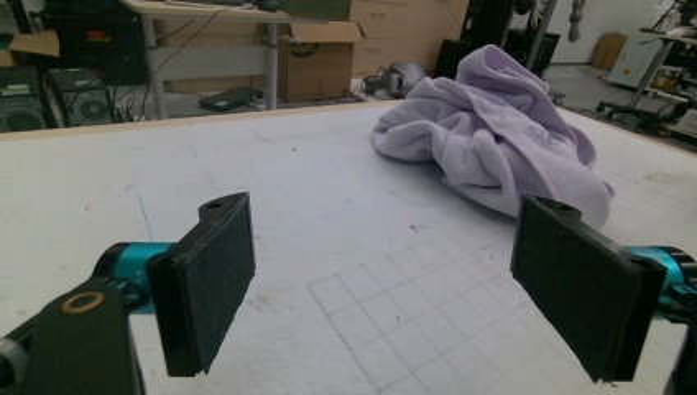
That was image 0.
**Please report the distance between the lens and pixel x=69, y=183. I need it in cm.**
26.6 centimeters

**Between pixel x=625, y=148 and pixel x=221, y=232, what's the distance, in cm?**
58.5 centimeters

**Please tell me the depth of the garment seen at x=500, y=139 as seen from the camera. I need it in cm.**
29.9 centimeters

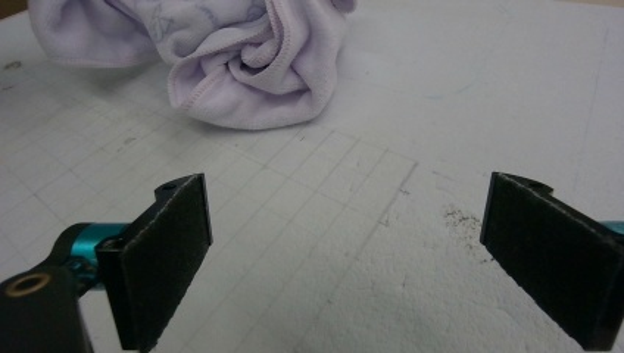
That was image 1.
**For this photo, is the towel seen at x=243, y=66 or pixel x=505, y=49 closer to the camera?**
the towel seen at x=243, y=66

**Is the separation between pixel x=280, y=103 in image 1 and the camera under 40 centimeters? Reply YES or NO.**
YES

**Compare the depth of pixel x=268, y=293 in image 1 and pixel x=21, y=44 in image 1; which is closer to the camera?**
pixel x=268, y=293 in image 1

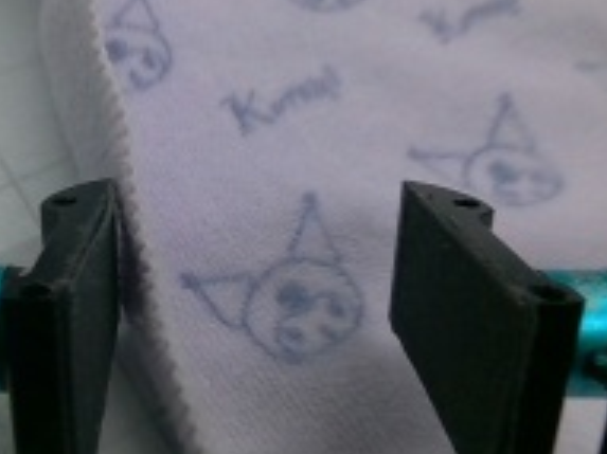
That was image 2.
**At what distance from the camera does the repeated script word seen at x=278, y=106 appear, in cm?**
13.3 centimeters

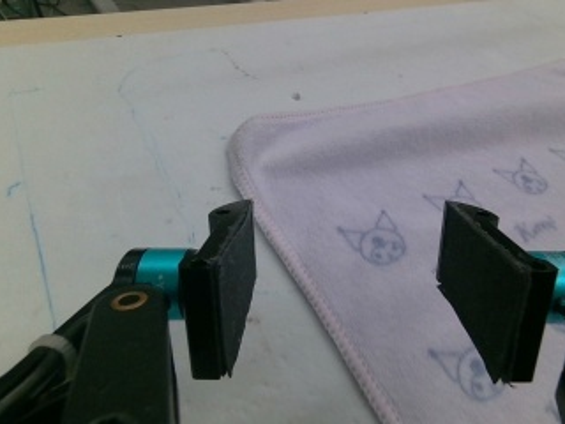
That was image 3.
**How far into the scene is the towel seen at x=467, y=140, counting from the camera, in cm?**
22.6 centimeters

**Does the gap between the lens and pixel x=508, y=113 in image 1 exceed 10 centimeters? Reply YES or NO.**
YES

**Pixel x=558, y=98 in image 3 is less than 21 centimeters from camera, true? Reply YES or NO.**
NO

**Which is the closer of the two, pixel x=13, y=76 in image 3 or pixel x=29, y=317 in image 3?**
pixel x=29, y=317 in image 3

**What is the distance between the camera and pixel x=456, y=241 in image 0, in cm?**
26.0 centimeters

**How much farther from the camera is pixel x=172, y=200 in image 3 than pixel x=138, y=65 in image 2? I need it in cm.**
4.7 centimeters

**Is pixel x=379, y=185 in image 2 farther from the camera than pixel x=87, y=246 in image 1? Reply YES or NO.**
YES

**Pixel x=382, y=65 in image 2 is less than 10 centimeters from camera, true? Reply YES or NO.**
NO

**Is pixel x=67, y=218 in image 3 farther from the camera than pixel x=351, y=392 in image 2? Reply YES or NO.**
YES

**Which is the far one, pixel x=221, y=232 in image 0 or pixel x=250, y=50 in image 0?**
pixel x=250, y=50 in image 0

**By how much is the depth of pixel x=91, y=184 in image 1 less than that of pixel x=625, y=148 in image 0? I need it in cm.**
28.7 centimeters

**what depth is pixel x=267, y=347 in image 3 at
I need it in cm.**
13.6 centimeters

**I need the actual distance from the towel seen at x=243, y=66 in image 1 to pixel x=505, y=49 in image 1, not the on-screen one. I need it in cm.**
20.8 centimeters

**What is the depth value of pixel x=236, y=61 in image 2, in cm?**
13.7 centimeters

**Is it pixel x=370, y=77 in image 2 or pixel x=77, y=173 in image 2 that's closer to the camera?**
pixel x=77, y=173 in image 2

